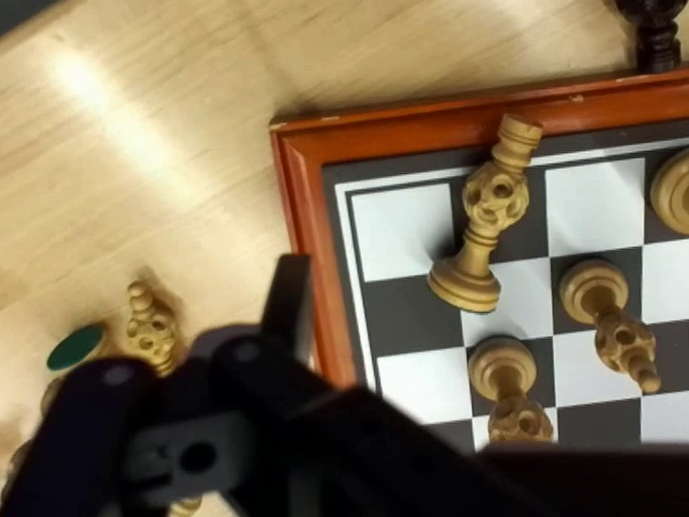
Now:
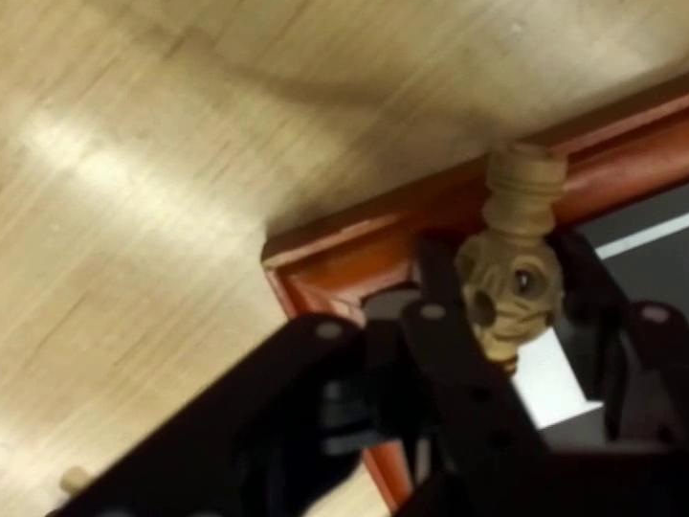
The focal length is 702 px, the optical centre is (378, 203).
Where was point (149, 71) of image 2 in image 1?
[292, 27]
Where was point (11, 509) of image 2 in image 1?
[107, 274]
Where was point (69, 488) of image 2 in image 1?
[149, 271]
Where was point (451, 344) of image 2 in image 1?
on the gripper
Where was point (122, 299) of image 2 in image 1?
[227, 157]
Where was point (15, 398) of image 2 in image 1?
[139, 201]
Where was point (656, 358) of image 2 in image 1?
on the gripper
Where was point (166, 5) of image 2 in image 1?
out of view
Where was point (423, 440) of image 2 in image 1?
on the gripper
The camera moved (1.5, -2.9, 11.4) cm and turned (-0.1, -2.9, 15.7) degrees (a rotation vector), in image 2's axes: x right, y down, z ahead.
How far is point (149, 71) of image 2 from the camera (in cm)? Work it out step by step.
In image 1: (292, 27)
Lens distortion: small
Corrected for the turn = (292, 27) rotated by (0.1, 2.9, -15.7) degrees = (283, 52)
Shift in x = 283 - 149 = 134 px
Pixels from centre = 283 - 378 = -95 px
Depth = (focal length * move right - pixels from centre * move ahead) / shift = (702 * 1.5 - (-95) * 11.4) / 134 = (1053 - (-1083)) / 134 = 2136 / 134 = 15.9 cm
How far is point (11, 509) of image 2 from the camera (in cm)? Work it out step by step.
In image 1: (107, 274)
Lens distortion: small
Corrected for the turn = (107, 274) rotated by (0.1, 2.9, -15.7) degrees = (175, 336)
Shift in y = 336 - 509 = -173 px
Pixels from centre = 336 - 203 = 133 px
Depth = (focal length * move down - pixels from centre * move ahead) / shift = (702 * (-2.9) - 133 * 11.4) / (-173) = (-2035.8 - 1516.2) / (-173) = -3552 / (-173) = 20.5 cm
